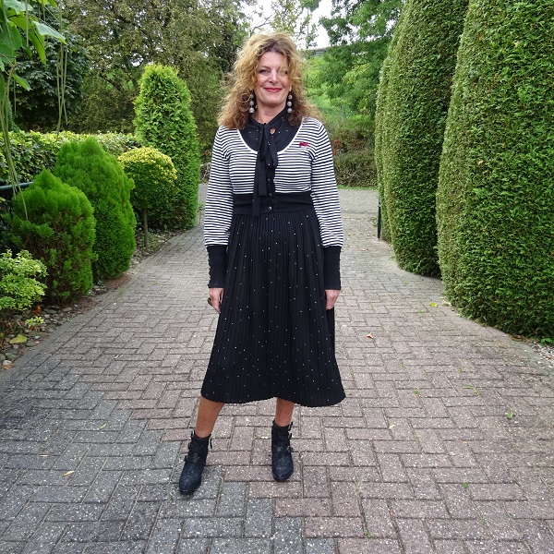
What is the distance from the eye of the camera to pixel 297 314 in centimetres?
221

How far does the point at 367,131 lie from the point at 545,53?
16.9 meters

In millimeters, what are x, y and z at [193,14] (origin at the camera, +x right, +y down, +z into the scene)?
(-3017, -9485, 17547)

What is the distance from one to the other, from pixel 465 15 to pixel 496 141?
1.84 meters

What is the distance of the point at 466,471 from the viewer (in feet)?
8.38

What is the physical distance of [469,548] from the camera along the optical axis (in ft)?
6.74

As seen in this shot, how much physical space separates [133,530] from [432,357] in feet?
8.78

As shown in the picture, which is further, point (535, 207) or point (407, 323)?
point (407, 323)

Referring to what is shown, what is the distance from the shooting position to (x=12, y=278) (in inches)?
151

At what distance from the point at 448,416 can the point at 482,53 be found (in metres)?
3.14

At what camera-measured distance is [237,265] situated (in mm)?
2207

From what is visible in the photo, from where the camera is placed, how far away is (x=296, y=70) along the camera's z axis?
218 cm

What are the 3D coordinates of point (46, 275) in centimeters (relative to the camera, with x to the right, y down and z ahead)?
(-207, -1, 436)

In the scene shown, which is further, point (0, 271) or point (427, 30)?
point (427, 30)

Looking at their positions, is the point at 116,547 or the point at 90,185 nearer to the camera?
the point at 116,547

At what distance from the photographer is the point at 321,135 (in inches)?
86.2

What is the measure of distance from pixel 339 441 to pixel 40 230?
10.7 ft

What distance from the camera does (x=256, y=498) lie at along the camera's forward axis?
2.36 meters

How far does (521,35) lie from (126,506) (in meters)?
4.34

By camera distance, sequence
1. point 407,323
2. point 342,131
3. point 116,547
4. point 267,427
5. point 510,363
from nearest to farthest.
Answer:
1. point 116,547
2. point 267,427
3. point 510,363
4. point 407,323
5. point 342,131

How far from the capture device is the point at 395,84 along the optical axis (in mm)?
6219

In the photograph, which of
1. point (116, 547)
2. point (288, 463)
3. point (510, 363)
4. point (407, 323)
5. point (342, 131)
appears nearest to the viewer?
point (116, 547)

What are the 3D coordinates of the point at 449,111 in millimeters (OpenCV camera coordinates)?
(1737, -1672, 4902)
